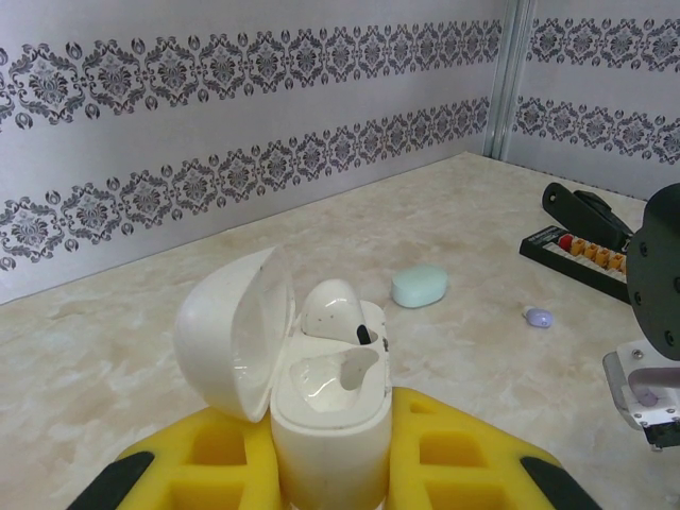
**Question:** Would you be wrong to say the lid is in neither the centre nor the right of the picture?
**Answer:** no

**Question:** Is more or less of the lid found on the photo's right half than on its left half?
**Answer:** less

